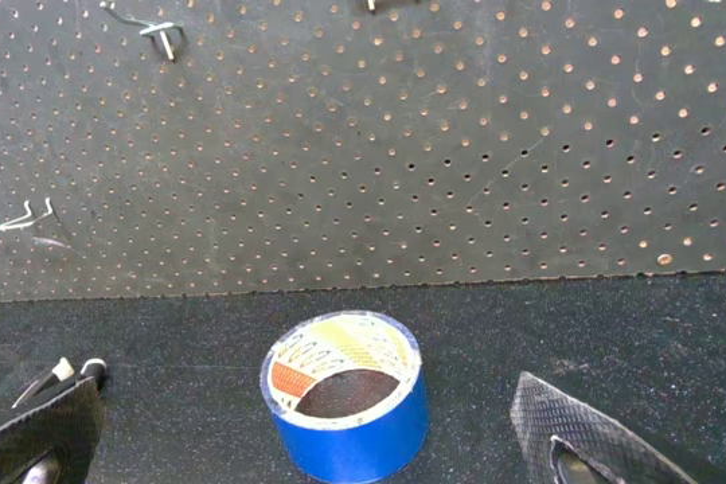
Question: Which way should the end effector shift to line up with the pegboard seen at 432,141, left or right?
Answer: Compared with the jaws, the pegboard seen at 432,141 is off to the right.

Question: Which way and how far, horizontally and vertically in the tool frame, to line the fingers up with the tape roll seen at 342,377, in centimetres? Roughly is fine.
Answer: The in-plane displacement from the gripper axis to the tape roll seen at 342,377 amounts to 2 centimetres to the right and 15 centimetres down.

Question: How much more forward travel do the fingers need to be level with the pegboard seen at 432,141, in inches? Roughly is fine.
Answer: The pegboard seen at 432,141 lies ahead of the gripper tips, along the gripper axis, by 10 inches.

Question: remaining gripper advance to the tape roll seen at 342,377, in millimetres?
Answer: Along where the gripper points, the separation between its tips and the tape roll seen at 342,377 is 151 millimetres.

